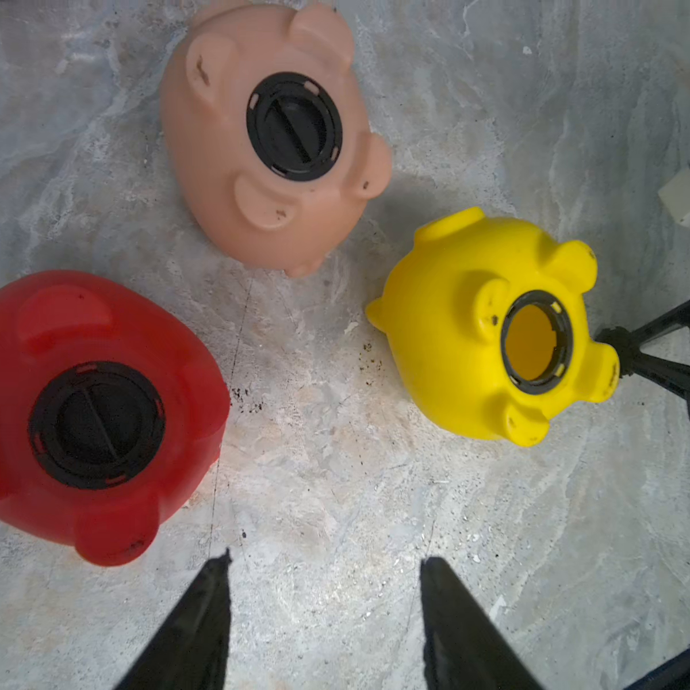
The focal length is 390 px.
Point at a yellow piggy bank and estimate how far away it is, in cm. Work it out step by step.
Pixel: (490, 328)
Endpoints: (443, 218), (553, 418)
Size in the image = √((553 − 443)² + (418 − 218)²) = 228 px
Physical size ≈ 10.8 cm
Distance from the camera = focal length × physical size / size in the image = 390 × 10.8 / 228 = 18.5 cm
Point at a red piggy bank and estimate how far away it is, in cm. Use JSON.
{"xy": [65, 411], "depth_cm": 14.1}
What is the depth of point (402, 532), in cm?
25.4
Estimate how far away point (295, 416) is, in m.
0.250
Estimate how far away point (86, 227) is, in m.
0.241
